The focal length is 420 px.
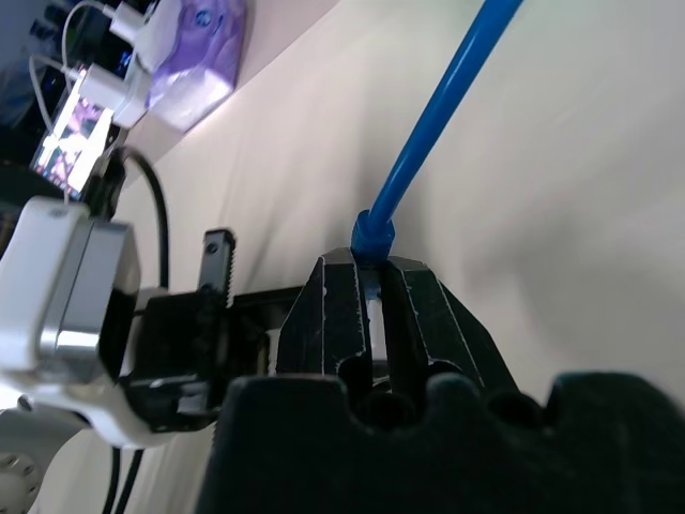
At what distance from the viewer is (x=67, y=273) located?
106 millimetres

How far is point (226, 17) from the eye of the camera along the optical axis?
39.1cm

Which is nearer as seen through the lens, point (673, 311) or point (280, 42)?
point (673, 311)

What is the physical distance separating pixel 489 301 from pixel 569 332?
27 millimetres

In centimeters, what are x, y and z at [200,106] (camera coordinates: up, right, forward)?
(13.4, -12.1, 37.4)

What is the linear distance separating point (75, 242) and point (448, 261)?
0.403 ft

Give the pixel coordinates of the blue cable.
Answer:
(439, 124)

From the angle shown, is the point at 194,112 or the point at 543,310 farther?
the point at 194,112

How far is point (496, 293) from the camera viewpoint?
143 millimetres

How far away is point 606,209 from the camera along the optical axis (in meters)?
0.127

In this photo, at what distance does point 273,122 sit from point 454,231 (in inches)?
7.46

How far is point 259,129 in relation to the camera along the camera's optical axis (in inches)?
12.59

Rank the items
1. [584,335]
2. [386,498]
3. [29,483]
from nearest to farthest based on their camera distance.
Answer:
[386,498] → [584,335] → [29,483]

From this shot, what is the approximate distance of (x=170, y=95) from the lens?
0.370m

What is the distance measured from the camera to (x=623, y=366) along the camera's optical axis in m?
0.112

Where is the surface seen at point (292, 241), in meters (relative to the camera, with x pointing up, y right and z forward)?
(0.009, -0.025, 0.242)

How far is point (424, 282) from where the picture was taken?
0.088m

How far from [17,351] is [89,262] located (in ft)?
0.084
